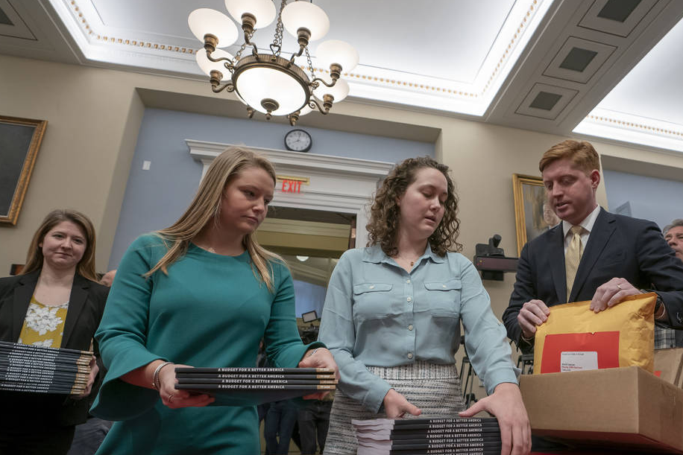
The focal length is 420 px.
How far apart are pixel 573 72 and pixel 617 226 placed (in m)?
3.44

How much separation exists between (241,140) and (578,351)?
14.5ft

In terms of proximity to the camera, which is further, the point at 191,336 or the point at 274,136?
the point at 274,136

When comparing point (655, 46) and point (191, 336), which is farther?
point (655, 46)

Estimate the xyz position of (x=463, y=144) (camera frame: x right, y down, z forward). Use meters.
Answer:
(1.42, -0.96, 5.01)

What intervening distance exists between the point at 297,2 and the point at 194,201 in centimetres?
207

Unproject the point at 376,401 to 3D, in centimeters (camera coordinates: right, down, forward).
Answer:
(8, 42, 101)

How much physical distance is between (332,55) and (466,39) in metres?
2.01

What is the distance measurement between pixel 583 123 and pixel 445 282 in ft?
16.8

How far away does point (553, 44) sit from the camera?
13.0 feet

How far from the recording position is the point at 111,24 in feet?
14.6

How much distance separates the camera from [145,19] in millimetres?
4366

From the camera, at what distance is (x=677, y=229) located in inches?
107

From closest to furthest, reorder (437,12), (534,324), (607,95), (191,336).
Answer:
(191,336), (534,324), (437,12), (607,95)

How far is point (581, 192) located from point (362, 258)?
0.84 meters

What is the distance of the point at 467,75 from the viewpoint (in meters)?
4.91

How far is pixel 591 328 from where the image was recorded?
3.46 feet

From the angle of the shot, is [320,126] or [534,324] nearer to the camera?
[534,324]

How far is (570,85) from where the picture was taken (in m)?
4.43

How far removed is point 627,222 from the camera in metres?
1.47

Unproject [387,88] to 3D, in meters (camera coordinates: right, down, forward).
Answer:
(0.53, -1.60, 4.96)

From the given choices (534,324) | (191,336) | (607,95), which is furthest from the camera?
(607,95)

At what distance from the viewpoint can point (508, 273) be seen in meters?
4.67
